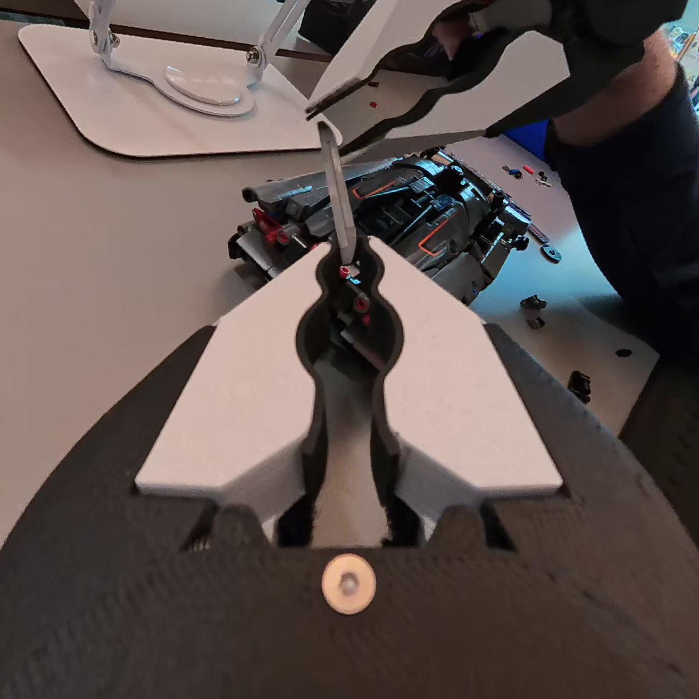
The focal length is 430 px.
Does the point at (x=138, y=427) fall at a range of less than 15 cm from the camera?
Yes
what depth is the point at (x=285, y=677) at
Roughly 4.8 cm
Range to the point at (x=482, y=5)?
Roughly 14.1 cm
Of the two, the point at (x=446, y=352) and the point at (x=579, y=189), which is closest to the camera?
The point at (x=446, y=352)
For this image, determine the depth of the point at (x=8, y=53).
Roughly 27.0 cm
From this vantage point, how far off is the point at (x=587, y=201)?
Roughly 30.5 cm
